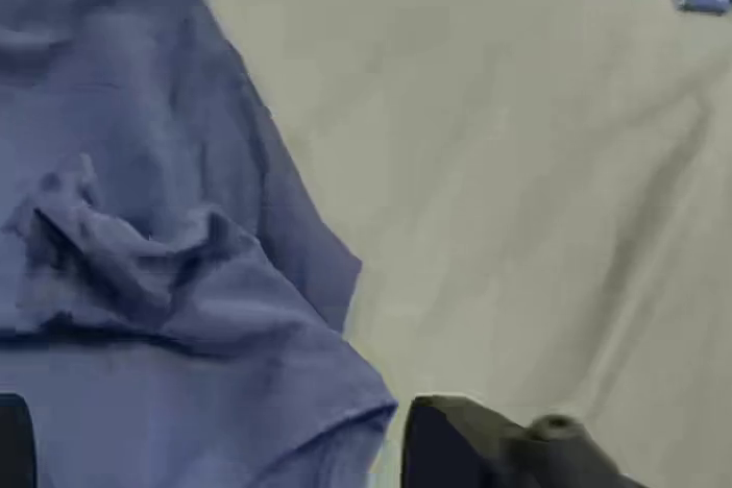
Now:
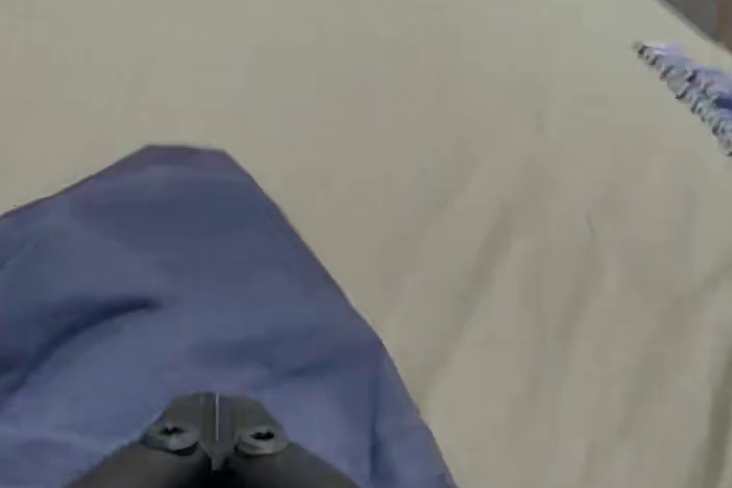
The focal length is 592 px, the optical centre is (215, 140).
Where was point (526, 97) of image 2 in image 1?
out of view
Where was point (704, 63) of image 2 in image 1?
out of view
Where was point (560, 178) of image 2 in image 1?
[471, 13]
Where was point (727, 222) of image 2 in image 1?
[666, 68]
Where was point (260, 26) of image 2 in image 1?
out of view
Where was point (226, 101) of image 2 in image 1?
out of view
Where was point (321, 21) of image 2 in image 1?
out of view
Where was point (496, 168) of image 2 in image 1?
[400, 1]
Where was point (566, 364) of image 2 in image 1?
[445, 184]
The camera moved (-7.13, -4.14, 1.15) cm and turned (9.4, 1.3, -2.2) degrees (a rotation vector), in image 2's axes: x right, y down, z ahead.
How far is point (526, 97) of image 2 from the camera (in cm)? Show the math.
Match in image 1: out of view, so can't triangulate
Estimated depth ≈ 43.2 cm
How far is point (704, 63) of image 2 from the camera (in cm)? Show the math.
Match in image 1: out of view, so can't triangulate
Estimated depth ≈ 51.2 cm
